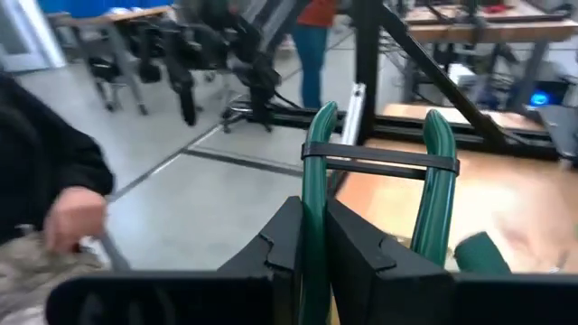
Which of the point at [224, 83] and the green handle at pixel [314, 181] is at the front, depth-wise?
The green handle at pixel [314, 181]
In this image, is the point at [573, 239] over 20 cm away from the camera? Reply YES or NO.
YES
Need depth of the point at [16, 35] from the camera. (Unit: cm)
427.7 cm
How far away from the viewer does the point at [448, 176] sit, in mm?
107 mm
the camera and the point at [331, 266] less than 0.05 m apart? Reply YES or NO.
NO
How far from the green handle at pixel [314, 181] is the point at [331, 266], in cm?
2.8 cm
